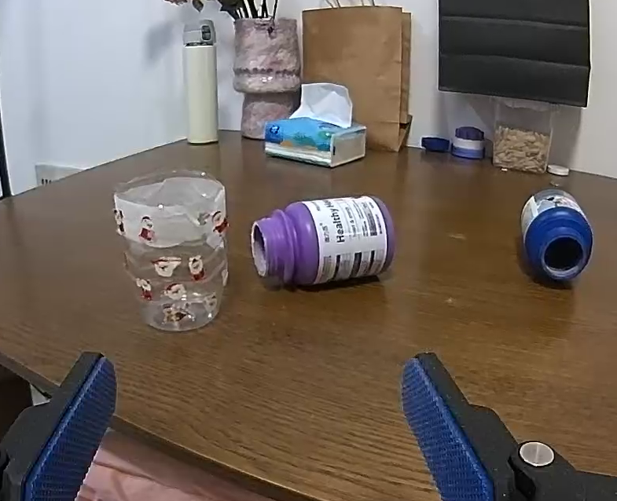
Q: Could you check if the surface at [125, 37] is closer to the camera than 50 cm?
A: no
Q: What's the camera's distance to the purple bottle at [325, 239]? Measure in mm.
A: ~342 mm
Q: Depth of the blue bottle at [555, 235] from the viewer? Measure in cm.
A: ~35.2 cm
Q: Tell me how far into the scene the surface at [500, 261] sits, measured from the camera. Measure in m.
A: ~0.423 m
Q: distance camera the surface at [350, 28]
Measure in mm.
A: ~823 mm
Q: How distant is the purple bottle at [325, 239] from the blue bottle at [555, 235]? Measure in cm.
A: ~18.7 cm
